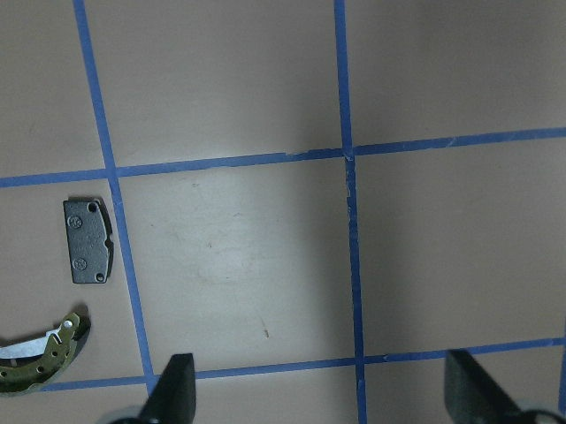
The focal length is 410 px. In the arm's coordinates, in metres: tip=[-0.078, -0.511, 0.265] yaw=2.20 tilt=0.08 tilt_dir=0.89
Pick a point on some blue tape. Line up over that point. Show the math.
Blue tape: at (126, 265)
Where the gripper would land: (293, 218)
Offset right in the image ≈ -0.179 m
Offset up in the image ≈ -0.047 m
Image right, in the arm's axes = (cos(yaw), sin(yaw)) = (cos(2.20), sin(2.20)) = (-0.589, 0.808)
Image up, in the arm's axes = (-sin(yaw), cos(yaw)) = (-0.808, -0.589)
Move = offset right · image right + offset up · image up = -0.179 · (-0.589, 0.808) + (-0.047) · (-0.808, -0.589) = (0.143, -0.117) m
Target = tip + move = (-0.078, -0.511) + (0.143, -0.117) = (0.065, -0.628) m
Distance to move = √(0.143² + (-0.117)²) = 0.185 m
Lined up to begin with (within 0.02 m)? 0.185 ≥ 0.02, so no
